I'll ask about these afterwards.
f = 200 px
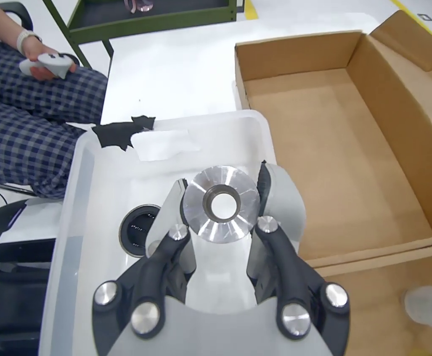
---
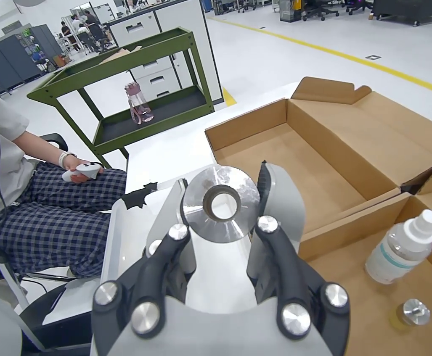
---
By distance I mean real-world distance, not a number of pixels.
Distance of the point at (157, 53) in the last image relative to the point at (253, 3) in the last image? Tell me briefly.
5767 millimeters or so.
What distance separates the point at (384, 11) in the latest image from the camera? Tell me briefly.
Looks like 2533 millimeters.
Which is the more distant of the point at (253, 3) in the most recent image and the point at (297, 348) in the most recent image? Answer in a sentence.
The more distant is the point at (253, 3) in the most recent image.
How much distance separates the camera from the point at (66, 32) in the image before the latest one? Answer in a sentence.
It's roughly 750 millimeters from the lens.
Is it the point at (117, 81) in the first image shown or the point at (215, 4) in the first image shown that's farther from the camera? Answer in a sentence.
The point at (215, 4) in the first image shown sits farther back.
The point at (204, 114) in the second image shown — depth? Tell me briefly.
Approximately 1061 millimeters.
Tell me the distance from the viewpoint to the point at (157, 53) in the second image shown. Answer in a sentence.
The depth is 825 millimeters.
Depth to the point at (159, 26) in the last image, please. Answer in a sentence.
It's roughly 1617 millimeters from the lens.
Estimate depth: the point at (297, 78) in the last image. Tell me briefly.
Looks like 2009 millimeters.
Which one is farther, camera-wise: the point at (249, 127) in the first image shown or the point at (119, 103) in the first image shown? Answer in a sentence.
The point at (119, 103) in the first image shown is deeper.
